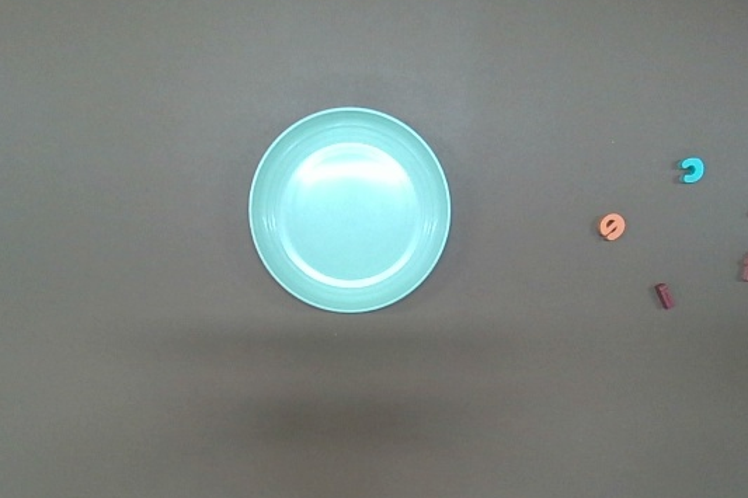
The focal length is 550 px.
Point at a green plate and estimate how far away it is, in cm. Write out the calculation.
Position in the image: (351, 211)
Edges: (350, 108), (350, 313)
Size in the image = 313 - 108 = 205 px
Real size ≈ 19.7 cm
Distance = focal length · real size / size in the image = 550 · 19.7 / 205 = 52.9 cm
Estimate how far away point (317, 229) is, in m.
0.55
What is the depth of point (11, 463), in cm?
60.0
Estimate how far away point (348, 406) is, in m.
0.59
